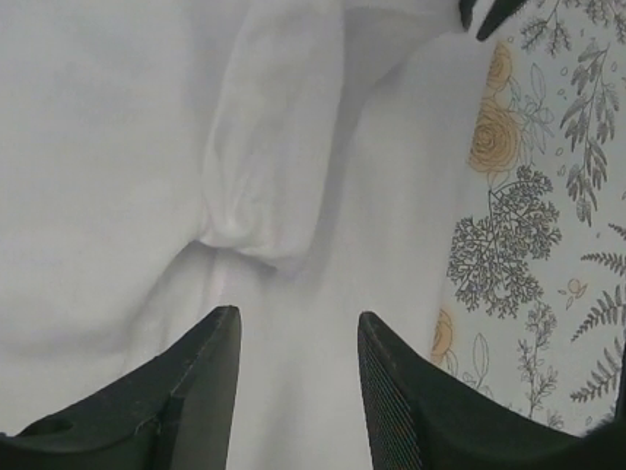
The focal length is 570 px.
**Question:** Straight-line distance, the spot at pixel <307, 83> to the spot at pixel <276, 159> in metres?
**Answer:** 0.040 m

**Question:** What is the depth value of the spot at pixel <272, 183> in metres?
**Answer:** 0.249 m

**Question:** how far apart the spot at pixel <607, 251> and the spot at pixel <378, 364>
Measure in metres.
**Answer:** 0.249 m

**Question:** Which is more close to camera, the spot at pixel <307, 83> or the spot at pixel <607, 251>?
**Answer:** the spot at pixel <307, 83>

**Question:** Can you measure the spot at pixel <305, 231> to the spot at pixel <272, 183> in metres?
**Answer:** 0.027 m

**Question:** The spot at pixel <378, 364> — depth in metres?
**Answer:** 0.106 m

